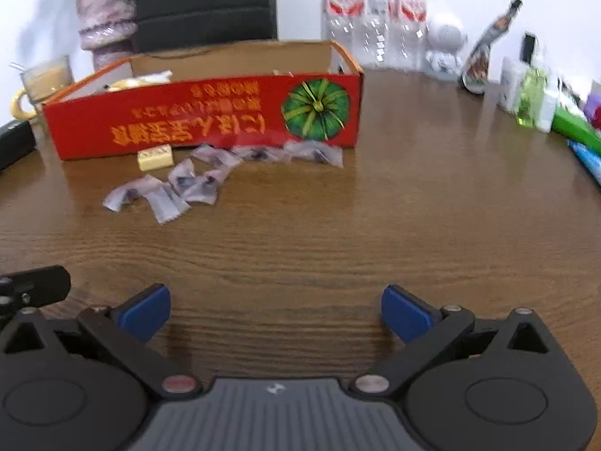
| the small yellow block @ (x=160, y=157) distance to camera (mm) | 276 |
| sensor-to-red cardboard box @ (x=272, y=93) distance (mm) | 263 |
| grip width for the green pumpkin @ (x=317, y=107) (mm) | 58 |
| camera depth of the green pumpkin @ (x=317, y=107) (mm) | 269 |
